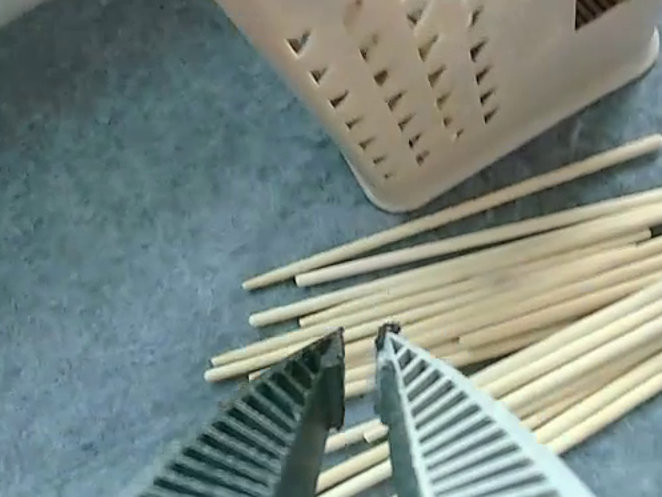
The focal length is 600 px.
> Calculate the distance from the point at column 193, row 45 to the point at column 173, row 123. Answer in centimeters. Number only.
4.9
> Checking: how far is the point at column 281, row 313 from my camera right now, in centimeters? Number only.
27.3
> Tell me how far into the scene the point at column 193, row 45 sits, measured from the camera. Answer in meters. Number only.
0.352
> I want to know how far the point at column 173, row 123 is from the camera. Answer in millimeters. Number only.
340
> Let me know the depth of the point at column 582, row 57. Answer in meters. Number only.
0.226
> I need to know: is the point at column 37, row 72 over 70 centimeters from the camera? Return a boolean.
False
